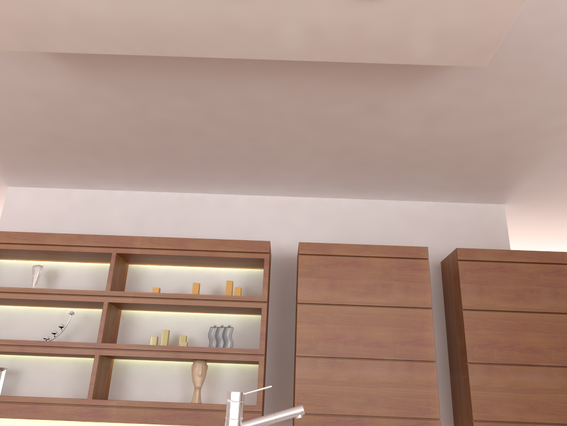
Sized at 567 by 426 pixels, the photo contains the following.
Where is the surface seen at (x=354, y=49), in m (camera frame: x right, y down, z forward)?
(0.30, -0.70, 2.09)

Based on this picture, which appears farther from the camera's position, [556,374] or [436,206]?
[436,206]

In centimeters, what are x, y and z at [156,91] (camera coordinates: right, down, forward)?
(-69, -66, 267)

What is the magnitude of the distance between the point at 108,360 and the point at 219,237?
3.83 ft

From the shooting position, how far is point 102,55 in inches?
94.7

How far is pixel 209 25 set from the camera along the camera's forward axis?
1988 millimetres

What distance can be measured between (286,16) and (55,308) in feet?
9.00

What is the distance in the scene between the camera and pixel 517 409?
304cm

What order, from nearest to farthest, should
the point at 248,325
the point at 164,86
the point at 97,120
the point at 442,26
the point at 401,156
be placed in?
the point at 442,26 → the point at 164,86 → the point at 97,120 → the point at 401,156 → the point at 248,325

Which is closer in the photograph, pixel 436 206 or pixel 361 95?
pixel 361 95

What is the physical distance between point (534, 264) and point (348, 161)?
1461mm

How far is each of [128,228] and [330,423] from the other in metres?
2.07

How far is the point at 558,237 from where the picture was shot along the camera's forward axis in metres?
4.62

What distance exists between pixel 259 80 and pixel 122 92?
77 cm

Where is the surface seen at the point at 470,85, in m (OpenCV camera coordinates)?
(0.96, -0.65, 2.51)

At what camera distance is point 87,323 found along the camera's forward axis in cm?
351

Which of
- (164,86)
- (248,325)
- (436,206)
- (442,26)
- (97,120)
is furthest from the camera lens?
(436,206)

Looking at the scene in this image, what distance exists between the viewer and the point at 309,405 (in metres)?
3.04

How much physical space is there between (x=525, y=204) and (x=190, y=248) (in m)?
2.64

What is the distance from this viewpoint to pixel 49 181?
3839mm

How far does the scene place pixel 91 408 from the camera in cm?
303

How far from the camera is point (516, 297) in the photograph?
329cm

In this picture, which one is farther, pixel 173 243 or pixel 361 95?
pixel 173 243
